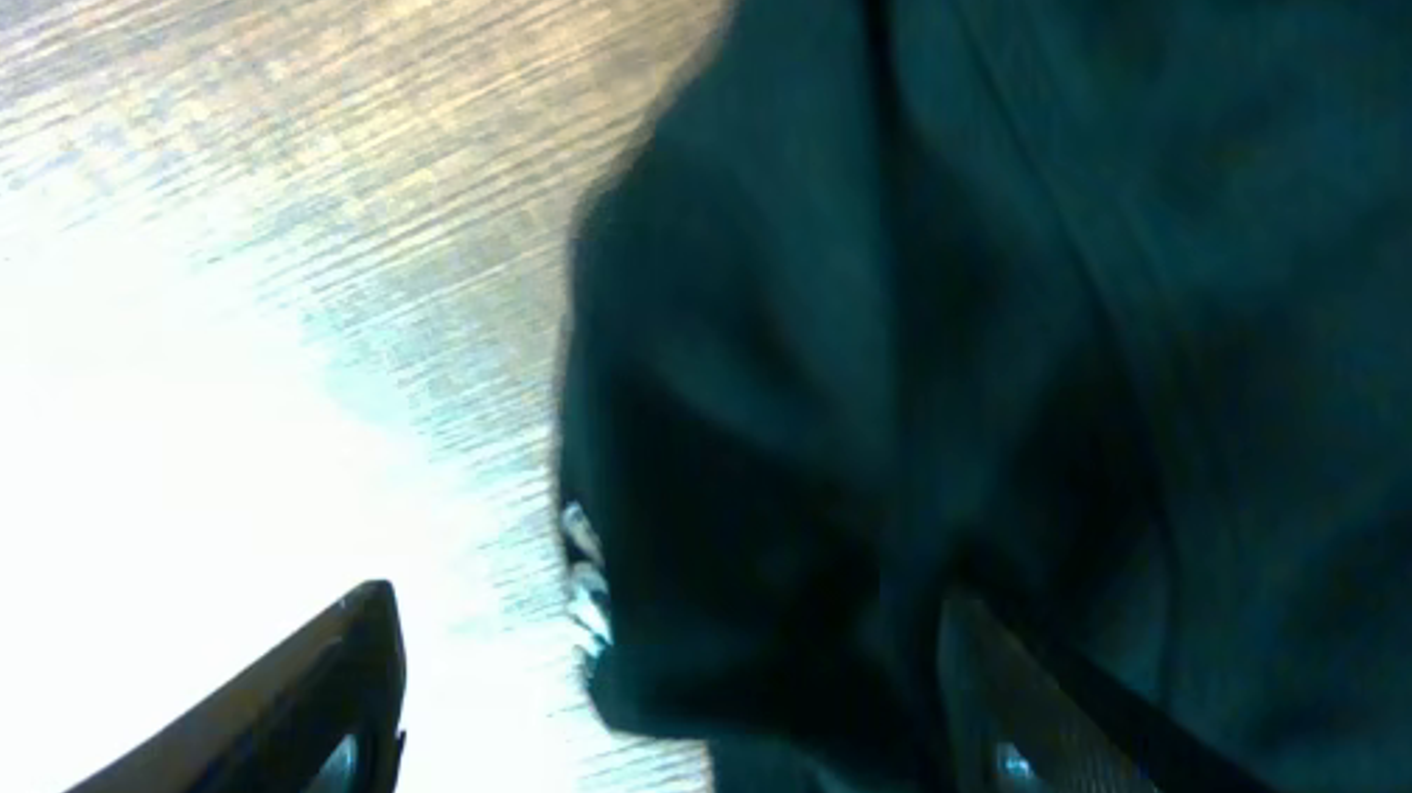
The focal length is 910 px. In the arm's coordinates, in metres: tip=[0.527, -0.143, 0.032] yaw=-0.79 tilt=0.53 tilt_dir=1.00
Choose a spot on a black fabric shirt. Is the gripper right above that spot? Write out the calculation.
Black fabric shirt: at (1150, 214)
Going straight down, the gripper lands at: (718, 568)
Offset right in the picture ~ 0.056 m
Offset up in the picture ~ 0.048 m
Picture right, in the arm's axes = (cos(yaw), sin(yaw)) = (cos(-0.79), sin(-0.79)) = (0.704, -0.710)
Picture up, in the arm's axes = (-sin(yaw), cos(yaw)) = (0.710, 0.704)
Move = offset right * picture right + offset up * picture up = 0.056 * (0.704, -0.710) + 0.048 * (0.710, 0.704) = (0.074, -0.006) m
Target = tip + move = (0.527, -0.143) + (0.074, -0.006) = (0.601, -0.149) m
Distance to move = sqrt(0.074**2 + (-0.006)**2) = 0.074 m
Lined up (within 0.02 m)? 0.074 >= 0.02, so no
